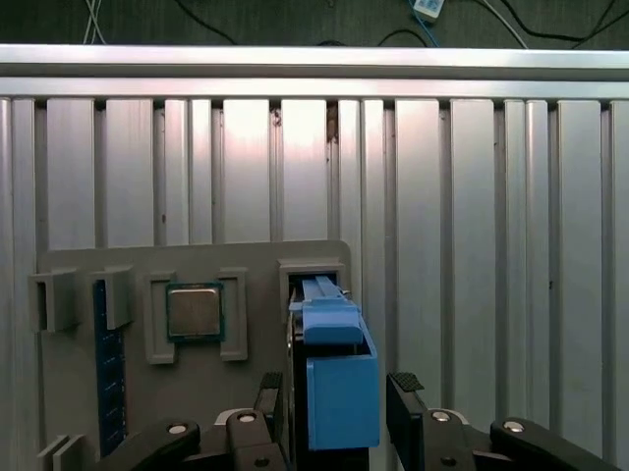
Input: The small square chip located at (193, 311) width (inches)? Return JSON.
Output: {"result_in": 1.4}
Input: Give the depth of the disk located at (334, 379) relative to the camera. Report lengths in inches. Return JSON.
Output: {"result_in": 4.4}
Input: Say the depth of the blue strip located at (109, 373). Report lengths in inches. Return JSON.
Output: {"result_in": 9.5}
